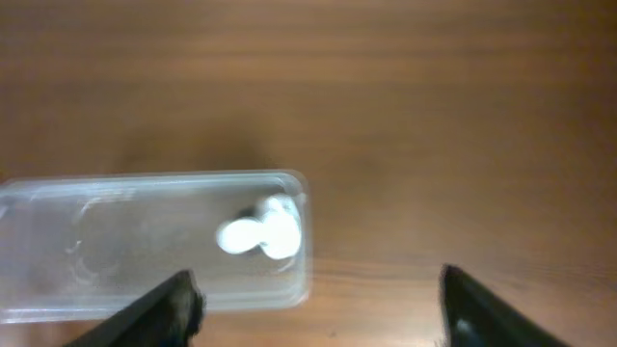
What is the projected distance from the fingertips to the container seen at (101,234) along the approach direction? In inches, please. 10.3 inches along the approach axis.
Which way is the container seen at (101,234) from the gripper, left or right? Easy: left.
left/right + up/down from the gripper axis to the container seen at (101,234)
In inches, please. Shift 10.6 inches left and 6.8 inches down.
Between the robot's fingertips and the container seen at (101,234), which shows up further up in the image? In the image, the container seen at (101,234) appears further up.
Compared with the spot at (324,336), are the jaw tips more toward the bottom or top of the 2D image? The jaw tips are closer to the top edge than the spot at (324,336).
